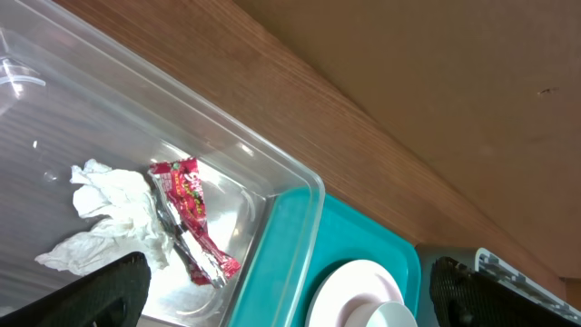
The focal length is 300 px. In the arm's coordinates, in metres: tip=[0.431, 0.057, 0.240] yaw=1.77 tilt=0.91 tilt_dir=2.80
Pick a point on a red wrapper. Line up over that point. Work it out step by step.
Red wrapper: at (178, 173)
Spot straight below the gripper: (154, 254)
Offset right in the picture ≈ 0.010 m
Offset up in the picture ≈ 0.078 m
Picture right, in the arm's axes = (cos(yaw), sin(yaw)) = (cos(1.77), sin(1.77)) = (-0.198, 0.980)
Picture up, in the arm's axes = (-sin(yaw), cos(yaw)) = (-0.980, -0.198)
Move = offset right × picture right + offset up × picture up = 0.010 × (-0.198, 0.980) + 0.078 × (-0.980, -0.198) = (-0.078, -0.006) m
New position = tip + move = (0.431, 0.057) + (-0.078, -0.006) = (0.353, 0.051) m
Distance to move = √((-0.078)² + (-0.006)²) = 0.078 m
Lined up before moving (within 0.02 m)? 0.078 ≥ 0.02, so no
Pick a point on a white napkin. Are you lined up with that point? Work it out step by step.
White napkin: at (113, 195)
Spot straight below the gripper: (154, 254)
Offset right in the picture ≈ -0.042 m
Offset up in the picture ≈ 0.051 m
Picture right, in the arm's axes = (cos(yaw), sin(yaw)) = (cos(1.77), sin(1.77)) = (-0.198, 0.980)
Picture up, in the arm's axes = (-sin(yaw), cos(yaw)) = (-0.980, -0.198)
Move = offset right × picture right + offset up × picture up = -0.042 × (-0.198, 0.980) + 0.051 × (-0.980, -0.198) = (-0.042, -0.051) m
New position = tip + move = (0.431, 0.057) + (-0.042, -0.051) = (0.389, 0.006) m
Distance to move = √((-0.042)² + (-0.051)²) = 0.066 m
Lined up (within 0.02 m)? 0.066 ≥ 0.02, so no
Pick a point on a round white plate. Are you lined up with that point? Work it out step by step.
Round white plate: at (359, 284)
Spot straight below the gripper: (154, 254)
Offset right in the picture ≈ 0.282 m
Offset up in the picture ≈ -0.041 m
Picture right, in the arm's axes = (cos(yaw), sin(yaw)) = (cos(1.77), sin(1.77)) = (-0.198, 0.980)
Picture up, in the arm's axes = (-sin(yaw), cos(yaw)) = (-0.980, -0.198)
Move = offset right × picture right + offset up × picture up = 0.282 × (-0.198, 0.980) + (-0.041) × (-0.980, -0.198) = (-0.016, 0.284) m
New position = tip + move = (0.431, 0.057) + (-0.016, 0.284) = (0.415, 0.341) m
Distance to move = √((-0.016)² + 0.284²) = 0.284 m
Lined up (within 0.02 m)? 0.284 ≥ 0.02, so no
